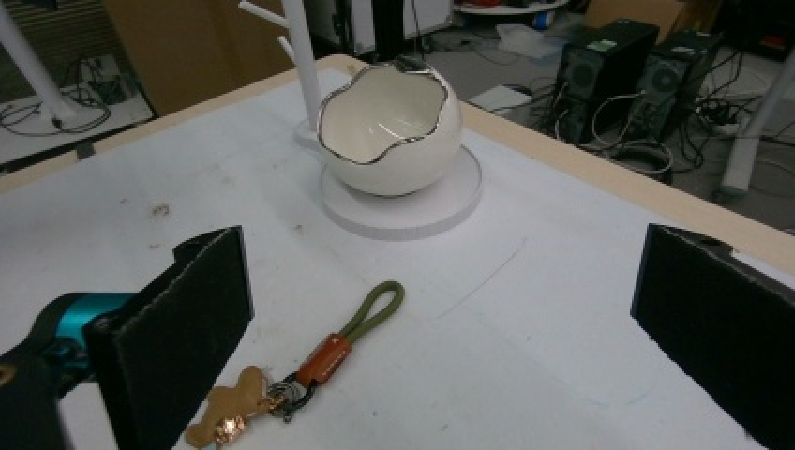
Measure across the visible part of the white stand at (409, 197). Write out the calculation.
Actual size ≈ 14.9 cm
Edge pixels: (326, 209), (480, 188)
Size in pixels = sqrt((480 - 326)^2 + (209 - 188)^2) = 155 px
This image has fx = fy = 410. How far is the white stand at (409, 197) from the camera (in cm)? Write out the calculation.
Distance = focal length * actual size / size in pixels = 410 * 14.9 / 155 = 39.4 cm
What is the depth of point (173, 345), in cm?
6.4
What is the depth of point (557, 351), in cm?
27.8
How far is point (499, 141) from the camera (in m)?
0.496
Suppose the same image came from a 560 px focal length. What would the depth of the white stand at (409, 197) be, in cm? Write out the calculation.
Distance = focal length * actual size / size in pixels = 560 * 14.9 / 155 = 53.8 cm
